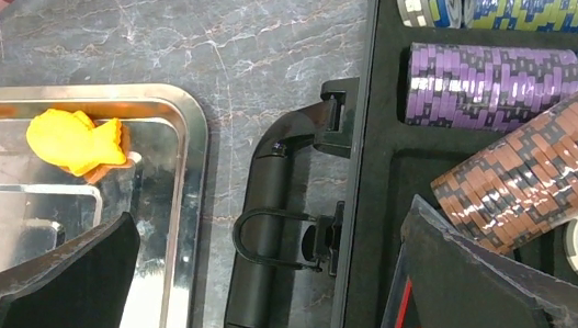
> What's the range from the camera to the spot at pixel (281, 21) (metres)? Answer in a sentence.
Relative to the camera, the spot at pixel (281, 21) sits at a depth of 0.302 m.
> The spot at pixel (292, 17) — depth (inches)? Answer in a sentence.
From where the picture was taken, the spot at pixel (292, 17) is about 11.9 in away.
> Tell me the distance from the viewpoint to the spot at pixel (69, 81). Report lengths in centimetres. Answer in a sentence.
From where the picture was taken, the spot at pixel (69, 81) is about 30.9 cm away.
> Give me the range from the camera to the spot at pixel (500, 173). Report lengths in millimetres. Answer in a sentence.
Looking through the camera, the spot at pixel (500, 173) is about 181 mm away.
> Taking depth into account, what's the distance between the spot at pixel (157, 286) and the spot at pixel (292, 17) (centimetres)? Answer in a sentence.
The distance separating the spot at pixel (157, 286) and the spot at pixel (292, 17) is roughly 18.4 cm.
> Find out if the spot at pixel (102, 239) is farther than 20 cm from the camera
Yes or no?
no
